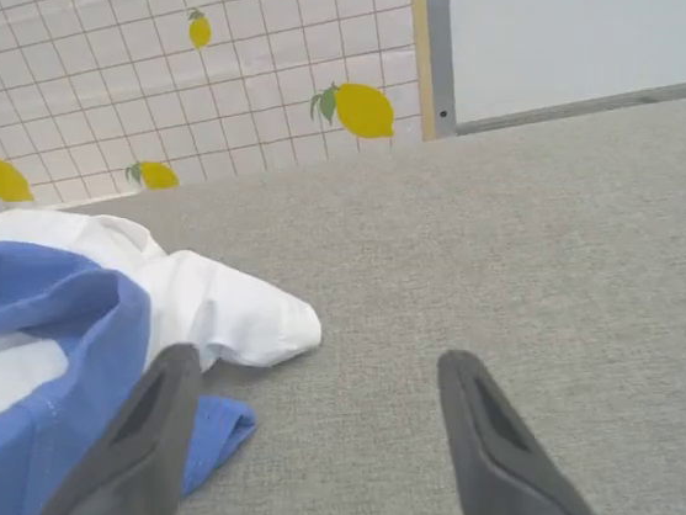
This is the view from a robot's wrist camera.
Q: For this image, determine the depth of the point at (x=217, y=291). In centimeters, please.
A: 23.3 cm
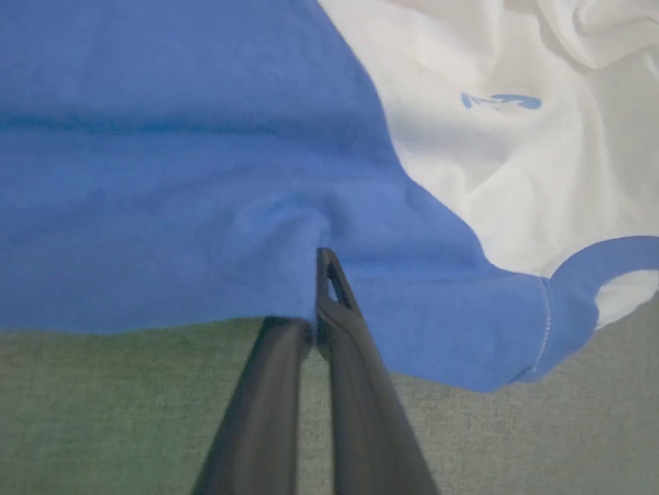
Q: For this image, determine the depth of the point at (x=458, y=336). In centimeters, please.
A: 15.0 cm
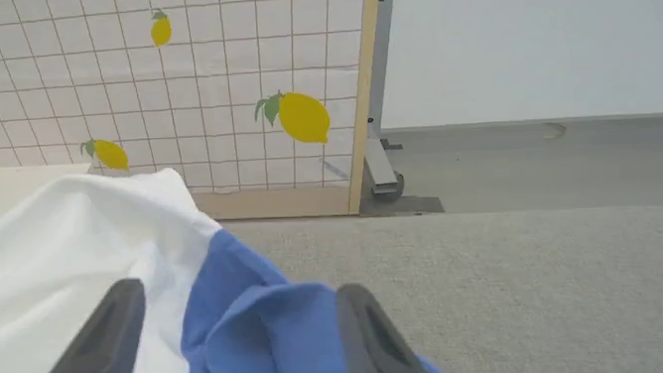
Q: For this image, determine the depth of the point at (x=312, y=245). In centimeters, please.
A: 32.3 cm
